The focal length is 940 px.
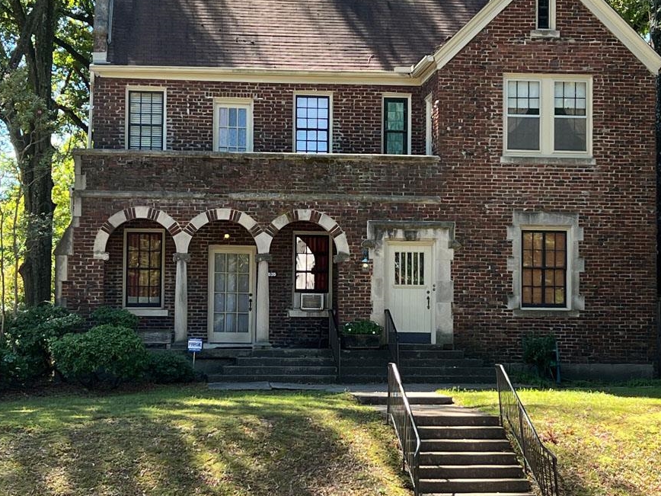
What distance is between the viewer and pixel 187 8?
2510 centimetres

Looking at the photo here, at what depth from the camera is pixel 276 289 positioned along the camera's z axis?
2245 centimetres

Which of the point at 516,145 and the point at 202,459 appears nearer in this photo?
the point at 202,459

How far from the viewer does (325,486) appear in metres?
12.4

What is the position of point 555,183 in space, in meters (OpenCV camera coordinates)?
(5.05, -1.45, 21.13)

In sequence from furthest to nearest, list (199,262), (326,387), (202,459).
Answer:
(199,262) → (326,387) → (202,459)

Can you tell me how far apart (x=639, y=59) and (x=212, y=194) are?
10.1 meters

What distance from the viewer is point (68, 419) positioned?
14.2m

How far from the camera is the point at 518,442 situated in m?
13.6

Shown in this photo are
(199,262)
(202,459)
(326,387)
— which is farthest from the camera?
(199,262)

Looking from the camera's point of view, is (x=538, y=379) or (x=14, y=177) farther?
(x=14, y=177)

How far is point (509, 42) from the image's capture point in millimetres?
21121

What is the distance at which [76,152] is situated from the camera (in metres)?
20.2

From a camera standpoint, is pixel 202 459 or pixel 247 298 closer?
pixel 202 459

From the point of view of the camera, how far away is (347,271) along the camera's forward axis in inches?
814

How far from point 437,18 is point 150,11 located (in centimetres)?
780

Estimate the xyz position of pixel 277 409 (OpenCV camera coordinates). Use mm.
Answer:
(-839, 2558, 14906)

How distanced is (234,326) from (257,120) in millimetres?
5034

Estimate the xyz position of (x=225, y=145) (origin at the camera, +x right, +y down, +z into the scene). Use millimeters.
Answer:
(-2580, -2496, 22943)

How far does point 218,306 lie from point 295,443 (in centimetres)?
969

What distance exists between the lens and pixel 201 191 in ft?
67.9

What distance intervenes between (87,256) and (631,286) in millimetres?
12093

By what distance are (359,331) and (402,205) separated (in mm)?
3027
